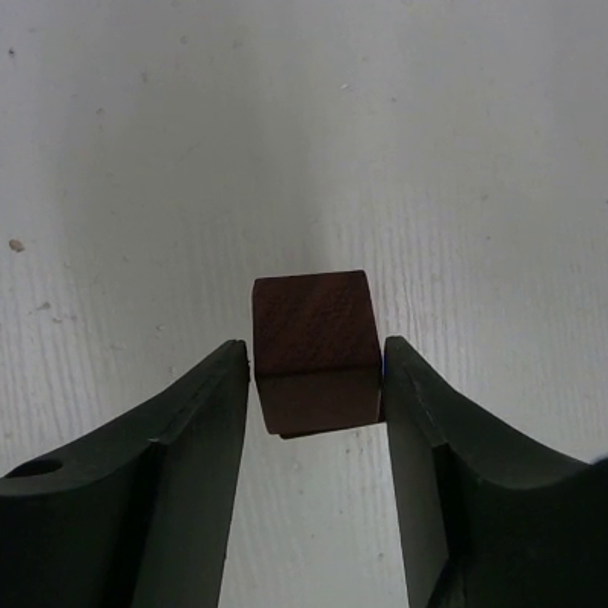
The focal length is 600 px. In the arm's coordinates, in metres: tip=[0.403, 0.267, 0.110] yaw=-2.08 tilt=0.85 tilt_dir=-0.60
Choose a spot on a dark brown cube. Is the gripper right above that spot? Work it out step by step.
Dark brown cube: at (316, 317)
Spot straight below the gripper: (315, 353)
Error right in the image ≈ 0.000 m
Error up in the image ≈ 0.009 m
Image right, in the arm's axes = (cos(yaw), sin(yaw)) = (cos(-2.08), sin(-2.08)) = (-0.487, -0.873)
Image up, in the arm's axes = (-sin(yaw), cos(yaw)) = (0.873, -0.487)
Move = error right * image right + error up * image up = 0.000 * (-0.487, -0.873) + 0.009 * (0.873, -0.487) = (0.008, -0.004) m
Target = tip + move = (0.403, 0.267) + (0.008, -0.004) = (0.411, 0.263) m
Distance to move = sqrt(0.008^2 + (-0.004)^2) = 0.009 m
Lined up (within 0.02 m)? 0.009 < 0.02, so yes
